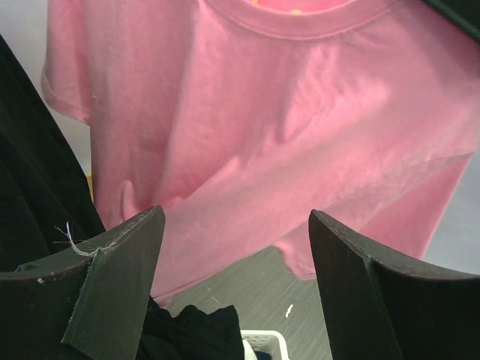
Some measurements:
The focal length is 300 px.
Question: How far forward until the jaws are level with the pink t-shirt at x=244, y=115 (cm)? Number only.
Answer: 12.7

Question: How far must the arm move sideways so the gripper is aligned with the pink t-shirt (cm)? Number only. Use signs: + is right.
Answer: +0.5

